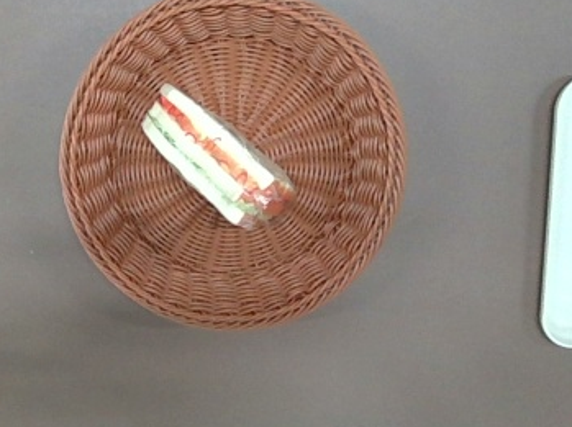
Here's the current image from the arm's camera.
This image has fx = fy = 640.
Query: How far is pixel (115, 367) from me, looking through this camera in inches? Leave out the unit.
Result: 24.3
Query: Guess how far pixel (335, 331) is from the lens. In inches, please. Leave out the unit.
Result: 25.1
Query: Any idea how far pixel (179, 274) is from pixel (2, 288) in inches? Leave out the unit.
Result: 7.0
